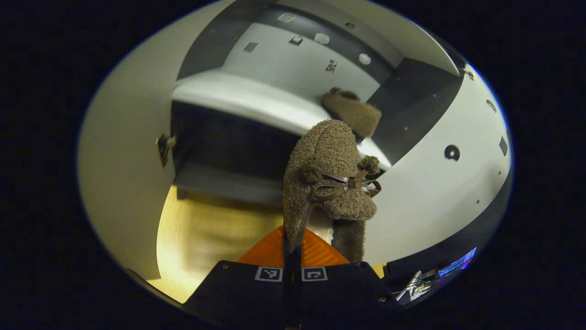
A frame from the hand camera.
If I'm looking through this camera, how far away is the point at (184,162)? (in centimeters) about 24.2 centimeters
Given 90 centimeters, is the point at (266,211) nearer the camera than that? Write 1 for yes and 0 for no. 1
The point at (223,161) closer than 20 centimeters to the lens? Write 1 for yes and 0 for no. 0
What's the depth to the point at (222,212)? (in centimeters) about 31.5 centimeters
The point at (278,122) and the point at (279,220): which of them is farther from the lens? the point at (279,220)
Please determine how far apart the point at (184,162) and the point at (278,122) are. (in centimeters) about 21.4 centimeters
